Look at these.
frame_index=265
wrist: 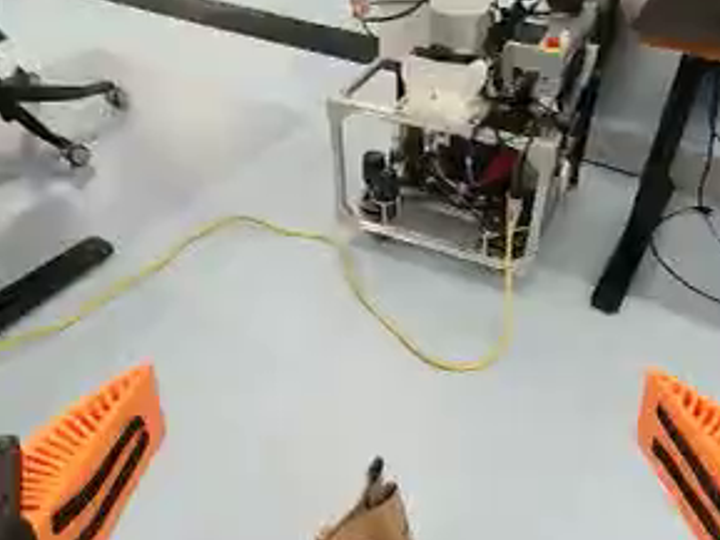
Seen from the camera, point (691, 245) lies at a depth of 1.48 m.
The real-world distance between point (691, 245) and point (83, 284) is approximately 1.50 m.
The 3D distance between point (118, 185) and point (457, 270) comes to 1.01 m.
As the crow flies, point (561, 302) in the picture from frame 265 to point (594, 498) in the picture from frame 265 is 0.47 m.
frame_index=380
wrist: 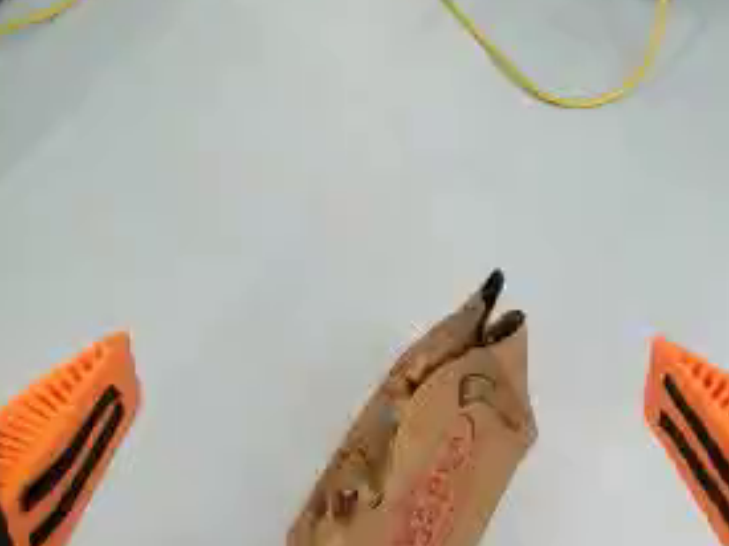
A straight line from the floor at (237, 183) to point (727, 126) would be 0.74 m long.
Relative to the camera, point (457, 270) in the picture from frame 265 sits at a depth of 1.44 m.
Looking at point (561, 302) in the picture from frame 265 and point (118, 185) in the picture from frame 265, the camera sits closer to point (561, 302) in the picture from frame 265.
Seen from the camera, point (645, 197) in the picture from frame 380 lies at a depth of 0.89 m.
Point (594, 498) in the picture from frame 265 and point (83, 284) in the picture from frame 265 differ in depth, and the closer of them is point (594, 498) in the picture from frame 265.
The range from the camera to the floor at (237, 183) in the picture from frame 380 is 0.93 m.
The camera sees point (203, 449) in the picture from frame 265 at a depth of 1.12 m.
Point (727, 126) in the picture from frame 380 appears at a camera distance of 0.92 m.
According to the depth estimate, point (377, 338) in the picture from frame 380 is 0.85 m from the camera.
